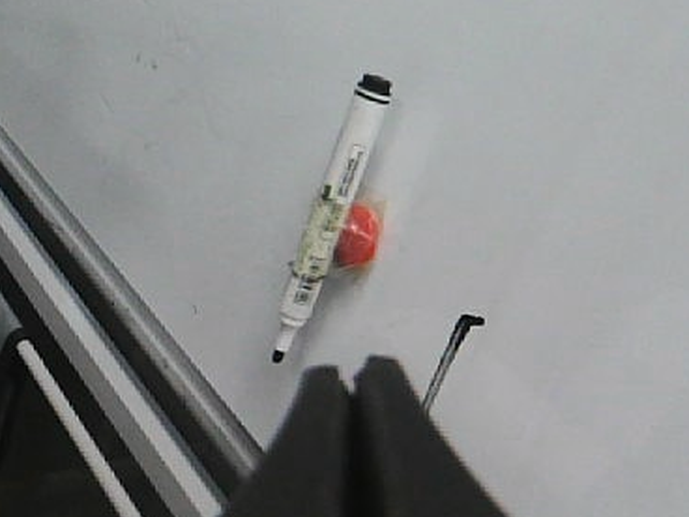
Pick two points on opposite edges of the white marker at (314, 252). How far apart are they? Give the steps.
Physical size: about 14.1 cm
Endpoints: (275, 362), (379, 77)
Size in pixels = sqrt((379 - 275)^2 + (362 - 77)^2) = 303 px
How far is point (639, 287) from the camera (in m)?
0.311
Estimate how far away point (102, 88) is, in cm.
56.4
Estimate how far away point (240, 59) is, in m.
0.469
